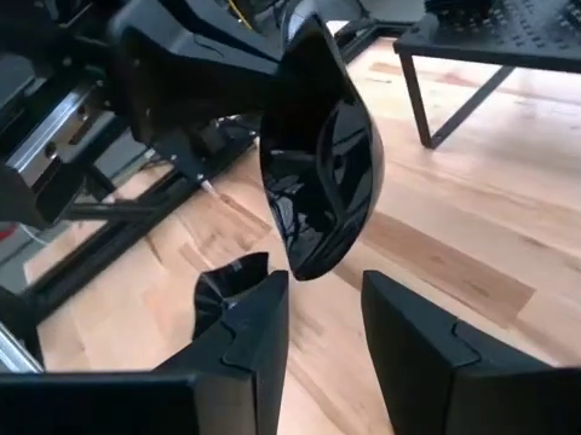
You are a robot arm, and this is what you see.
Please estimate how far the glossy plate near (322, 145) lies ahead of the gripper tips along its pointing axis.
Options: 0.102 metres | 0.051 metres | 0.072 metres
0.072 metres
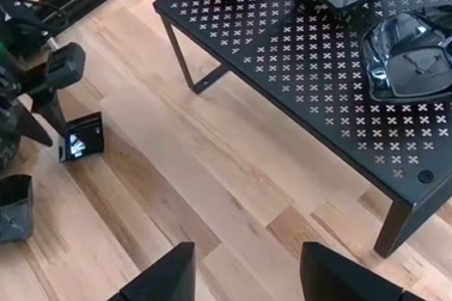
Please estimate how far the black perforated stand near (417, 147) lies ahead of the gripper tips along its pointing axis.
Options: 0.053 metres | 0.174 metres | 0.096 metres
0.174 metres
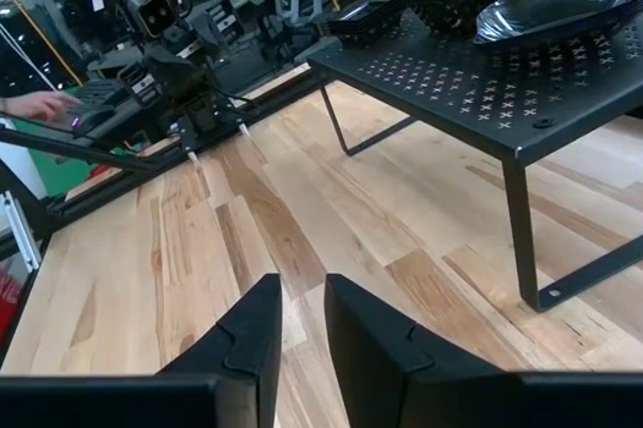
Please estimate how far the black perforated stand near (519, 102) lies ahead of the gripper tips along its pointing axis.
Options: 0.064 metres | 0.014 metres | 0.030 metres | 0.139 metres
0.139 metres
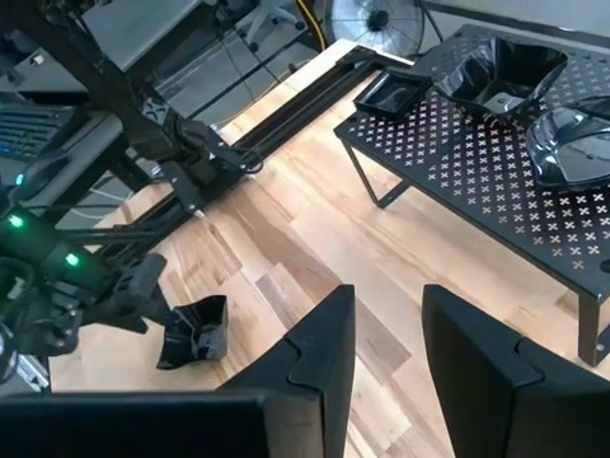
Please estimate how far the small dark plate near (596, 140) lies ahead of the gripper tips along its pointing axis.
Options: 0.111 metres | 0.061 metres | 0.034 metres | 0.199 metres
0.199 metres
